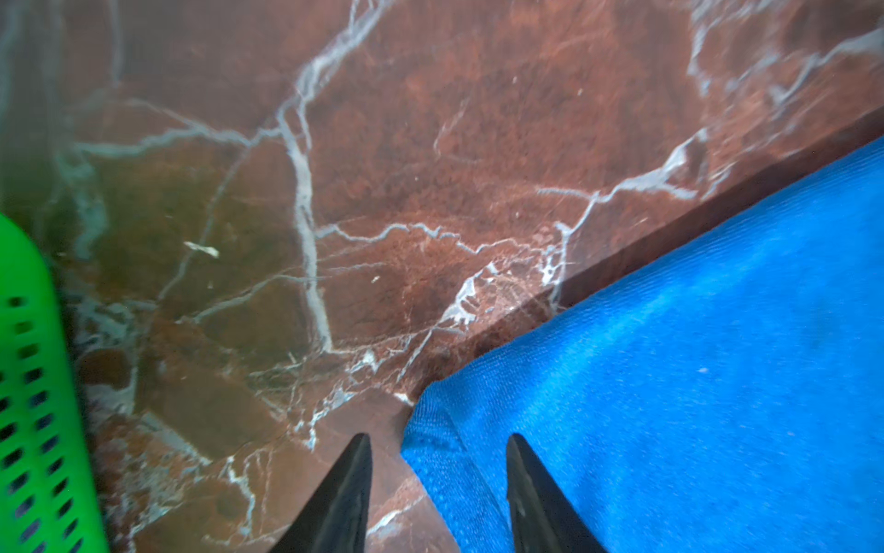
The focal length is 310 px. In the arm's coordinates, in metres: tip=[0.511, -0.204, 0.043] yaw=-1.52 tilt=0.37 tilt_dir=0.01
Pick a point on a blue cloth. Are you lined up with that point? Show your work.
Blue cloth: at (692, 398)
Where the gripper would land: (436, 412)
Offset right in the image ≈ 0.103 m
Offset up in the image ≈ 0.001 m
Image right, in the arm's axes = (cos(yaw), sin(yaw)) = (cos(-1.52), sin(-1.52)) = (0.051, -0.999)
Image up, in the arm's axes = (-sin(yaw), cos(yaw)) = (0.999, 0.051)
Move = offset right × image right + offset up × image up = 0.103 × (0.051, -0.999) + 0.001 × (0.999, 0.051) = (0.006, -0.103) m
Goal = tip + move = (0.511, -0.204) + (0.006, -0.103) = (0.517, -0.307) m
Distance to move = √(0.006² + (-0.103)²) = 0.103 m
Lined up (within 0.02 m)? 0.103 ≥ 0.02, so no
